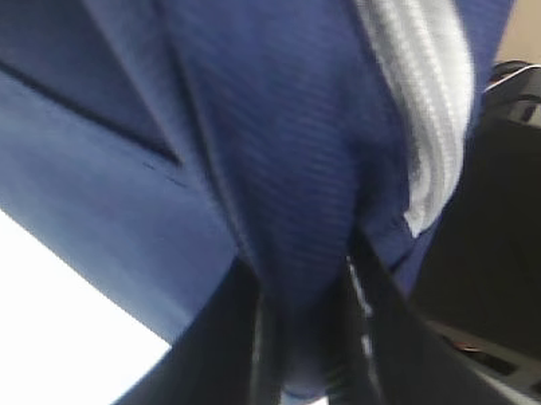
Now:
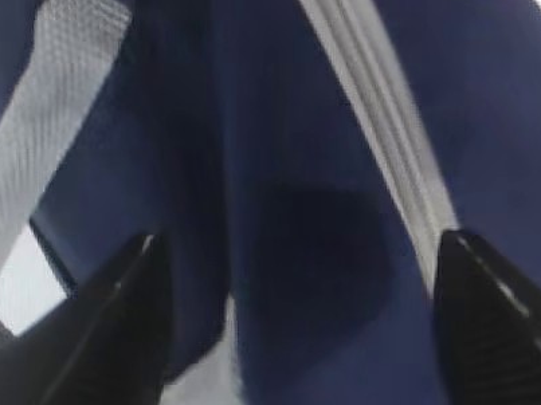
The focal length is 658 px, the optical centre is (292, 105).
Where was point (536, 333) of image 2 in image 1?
on the gripper
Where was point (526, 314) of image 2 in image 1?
on the gripper
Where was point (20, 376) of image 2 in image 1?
on the gripper
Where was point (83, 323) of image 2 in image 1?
on the gripper
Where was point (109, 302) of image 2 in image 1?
on the gripper
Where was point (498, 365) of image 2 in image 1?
on the gripper
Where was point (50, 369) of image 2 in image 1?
on the gripper
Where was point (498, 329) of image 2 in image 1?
on the gripper
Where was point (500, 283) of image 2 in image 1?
on the gripper
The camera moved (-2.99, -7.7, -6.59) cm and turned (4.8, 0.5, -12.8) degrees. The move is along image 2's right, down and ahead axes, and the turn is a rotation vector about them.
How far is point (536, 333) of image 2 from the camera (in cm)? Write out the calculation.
Same point in image 1: it moves with the camera, so can't triangulate
Estimated depth ~ 8.3 cm
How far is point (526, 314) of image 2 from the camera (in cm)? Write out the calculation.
Same point in image 1: it moves with the camera, so can't triangulate
Estimated depth ~ 8.7 cm
